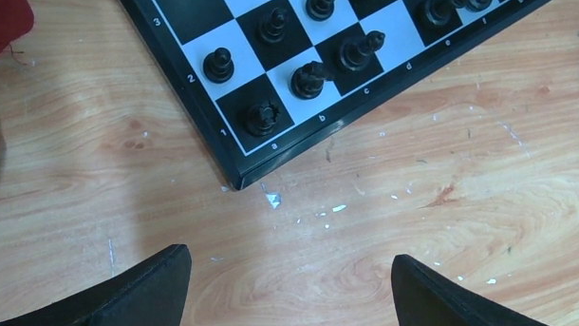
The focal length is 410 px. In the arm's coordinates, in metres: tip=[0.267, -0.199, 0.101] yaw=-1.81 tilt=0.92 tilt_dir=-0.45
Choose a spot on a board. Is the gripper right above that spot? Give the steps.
Board: at (198, 14)
Spot straight below the gripper: (249, 243)
Gap right in the image ≈ -0.033 m
Gap up in the image ≈ 0.118 m
Image right, in the arm's axes = (cos(yaw), sin(yaw)) = (cos(-1.81), sin(-1.81)) = (-0.237, -0.972)
Image up, in the arm's axes = (-sin(yaw), cos(yaw)) = (0.972, -0.237)
Move = gap right × image right + gap up × image up = -0.033 × (-0.237, -0.972) + 0.118 × (0.972, -0.237) = (0.123, 0.004) m
Goal = tip + move = (0.267, -0.199) + (0.123, 0.004) = (0.390, -0.195) m
Distance to move = √(0.123² + 0.004²) = 0.123 m
Lined up (within 0.02 m)? 0.123 ≥ 0.02, so no
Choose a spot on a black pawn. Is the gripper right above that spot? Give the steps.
Black pawn: at (217, 64)
Spot straight below the gripper: (249, 243)
Gap right in the image ≈ -0.024 m
Gap up in the image ≈ 0.088 m
Image right, in the arm's axes = (cos(yaw), sin(yaw)) = (cos(-1.81), sin(-1.81)) = (-0.237, -0.972)
Image up, in the arm's axes = (-sin(yaw), cos(yaw)) = (0.972, -0.237)
Move = gap right × image right + gap up × image up = -0.024 × (-0.237, -0.972) + 0.088 × (0.972, -0.237) = (0.091, 0.002) m
Goal = tip + move = (0.267, -0.199) + (0.091, 0.002) = (0.358, -0.197) m
Distance to move = √(0.091² + 0.002²) = 0.091 m
Lined up (within 0.02 m)? 0.091 ≥ 0.02, so no
